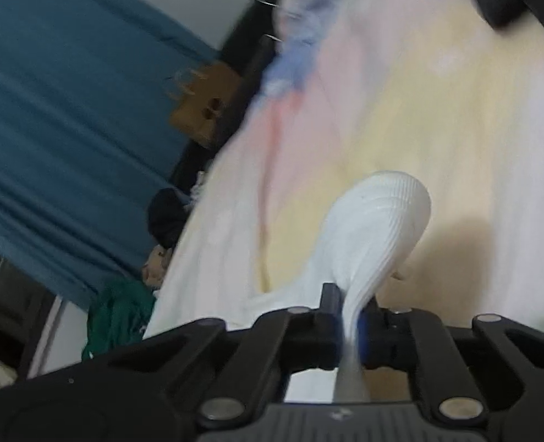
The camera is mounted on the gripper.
- Find the depth of the cardboard box at (204, 106). Use meters. Format: JSON
- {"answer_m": 1.58}
- Is it more than 2.6 metres from the camera to the point at (104, 201)? Format: JSON
- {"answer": false}
- What is the distance between the cardboard box at (204, 106) and the point at (17, 335), measured point to point? Use meters. Format: JSON
- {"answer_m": 1.30}
- Tell me the distance from the camera to the point at (119, 328). Use meters. Format: JSON
- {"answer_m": 1.27}
- Give me the depth of the point at (106, 255). Use meters. Format: JSON
- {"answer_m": 1.58}
- How far away does the point at (512, 294) sit from the point where this was shot? Use meters. Format: JSON
- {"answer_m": 0.16}
- From where the camera stands, is the point at (32, 169) or the point at (297, 161) closer? Format: JSON
- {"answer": "point at (297, 161)"}
- Is the point at (17, 335) less than 3 metres out from the lens? Format: JSON
- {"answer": true}
